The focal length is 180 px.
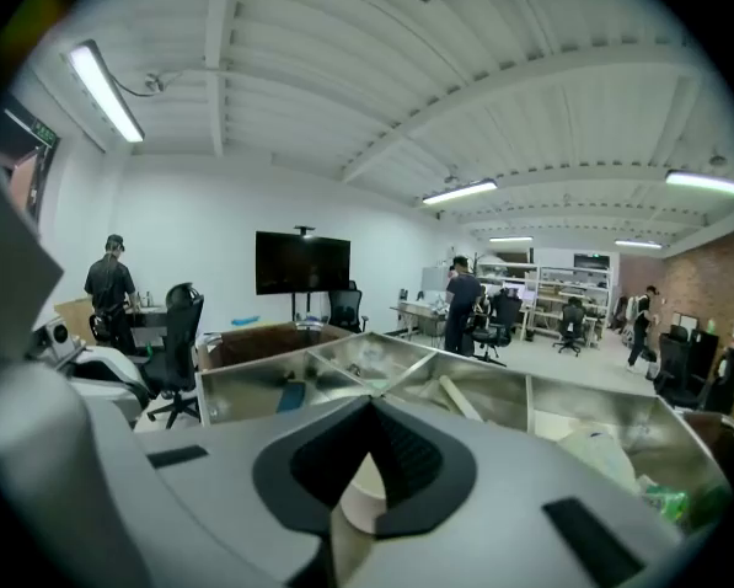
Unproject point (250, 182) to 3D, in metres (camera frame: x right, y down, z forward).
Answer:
(-1.584, -1.517, 2.088)

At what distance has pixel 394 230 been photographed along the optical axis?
3.429 meters

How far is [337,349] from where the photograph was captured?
1.466 ft

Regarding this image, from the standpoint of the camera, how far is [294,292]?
2202 mm

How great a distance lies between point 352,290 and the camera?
9.022 feet

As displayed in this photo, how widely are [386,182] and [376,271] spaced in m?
1.618

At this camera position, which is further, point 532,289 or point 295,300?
point 532,289

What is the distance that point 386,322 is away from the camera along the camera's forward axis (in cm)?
357.6

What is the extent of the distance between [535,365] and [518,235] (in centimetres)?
368.8

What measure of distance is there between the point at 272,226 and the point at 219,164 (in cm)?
116.7

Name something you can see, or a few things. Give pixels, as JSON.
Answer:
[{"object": "mug", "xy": [362, 491]}]

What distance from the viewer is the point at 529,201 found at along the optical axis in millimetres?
2678

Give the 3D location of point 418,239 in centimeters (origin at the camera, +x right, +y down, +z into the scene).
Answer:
(109.4, -117.2, 380.1)

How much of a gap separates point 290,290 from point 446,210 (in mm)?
3962

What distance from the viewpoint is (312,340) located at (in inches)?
28.30

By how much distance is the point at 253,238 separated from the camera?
224.0 cm

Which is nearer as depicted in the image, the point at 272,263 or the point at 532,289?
the point at 272,263

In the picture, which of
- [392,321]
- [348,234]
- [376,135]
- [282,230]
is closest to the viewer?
[376,135]
